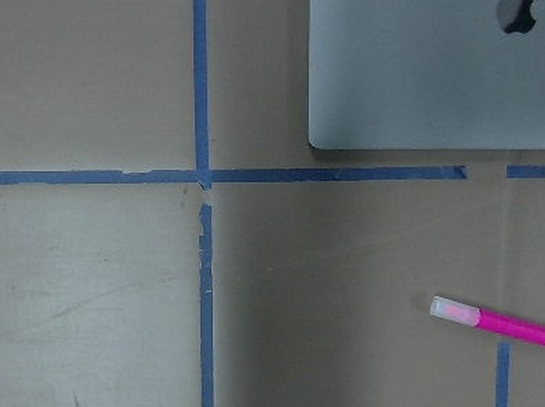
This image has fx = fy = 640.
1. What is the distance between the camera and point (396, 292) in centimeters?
51.4 centimeters
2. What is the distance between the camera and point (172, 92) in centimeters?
48.8 centimeters
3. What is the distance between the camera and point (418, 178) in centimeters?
51.0 centimeters
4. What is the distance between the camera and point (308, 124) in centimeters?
49.8 centimeters
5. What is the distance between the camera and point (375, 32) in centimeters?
49.1 centimeters
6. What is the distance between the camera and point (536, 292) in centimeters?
52.5 centimeters
